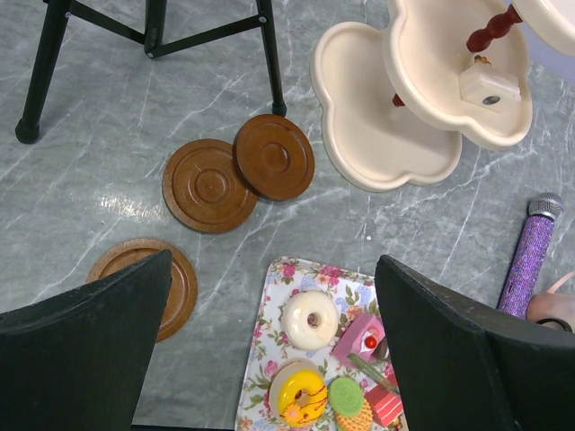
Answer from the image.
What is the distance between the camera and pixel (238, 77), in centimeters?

That's 44.4 cm.

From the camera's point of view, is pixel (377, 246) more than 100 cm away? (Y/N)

N

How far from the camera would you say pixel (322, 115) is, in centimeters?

It's roughly 48.6 cm from the lens.

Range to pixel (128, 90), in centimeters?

Pixel (128, 90) sits about 39.0 cm away.

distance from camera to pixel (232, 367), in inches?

I'd say 15.7 in.

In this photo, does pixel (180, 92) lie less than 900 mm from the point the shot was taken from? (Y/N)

Y

